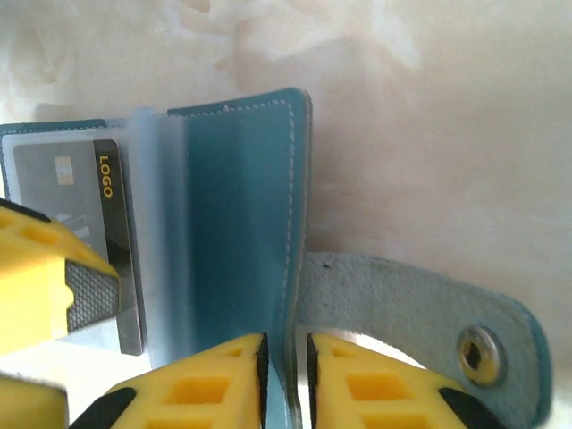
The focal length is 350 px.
| far object the snap strap at [448, 331] vs the grey card at [112, 223] | The grey card |
| Euclidean the surface at [28, 159]–the snap strap at [448, 331] | 157 millimeters |
| camera-to-surface at [371, 187] distance | 100 millimeters |
